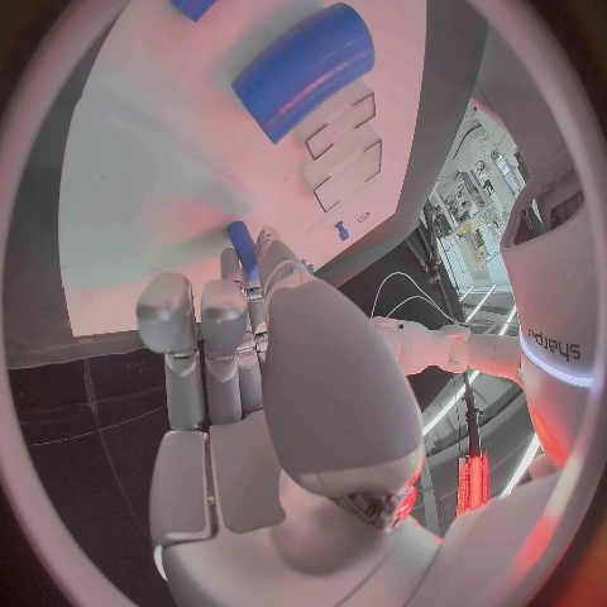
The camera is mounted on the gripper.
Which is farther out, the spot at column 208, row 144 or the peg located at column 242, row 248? peg located at column 242, row 248
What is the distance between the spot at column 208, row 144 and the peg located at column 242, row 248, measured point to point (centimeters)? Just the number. 6.6
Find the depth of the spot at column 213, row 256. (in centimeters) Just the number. 15.9
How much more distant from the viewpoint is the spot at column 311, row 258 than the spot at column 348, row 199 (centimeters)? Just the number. 10.3
